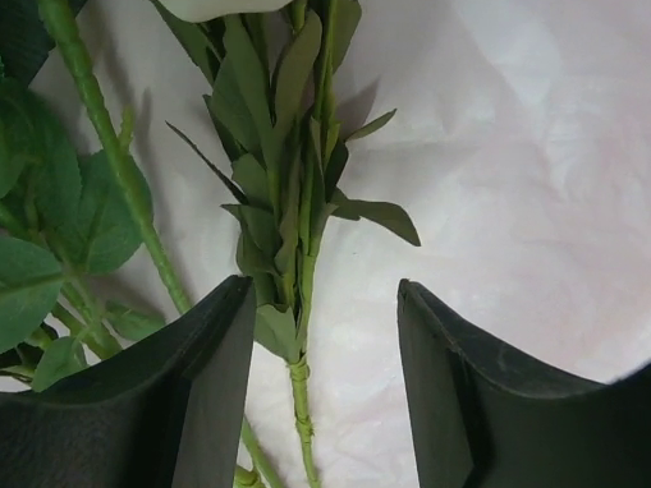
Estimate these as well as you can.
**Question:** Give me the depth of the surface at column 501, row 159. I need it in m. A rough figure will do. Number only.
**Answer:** 0.17

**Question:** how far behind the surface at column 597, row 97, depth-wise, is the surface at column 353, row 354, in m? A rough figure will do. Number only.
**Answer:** 0.05

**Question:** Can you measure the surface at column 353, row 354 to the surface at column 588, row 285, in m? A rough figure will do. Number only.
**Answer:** 0.10

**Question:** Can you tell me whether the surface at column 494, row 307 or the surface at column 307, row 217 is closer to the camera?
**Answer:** surface at column 307, row 217

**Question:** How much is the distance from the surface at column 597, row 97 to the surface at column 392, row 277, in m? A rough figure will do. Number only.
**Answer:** 0.10

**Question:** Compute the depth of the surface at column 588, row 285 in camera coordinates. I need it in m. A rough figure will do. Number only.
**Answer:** 0.21

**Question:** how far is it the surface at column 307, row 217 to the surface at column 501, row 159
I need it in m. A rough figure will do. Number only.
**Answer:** 0.07

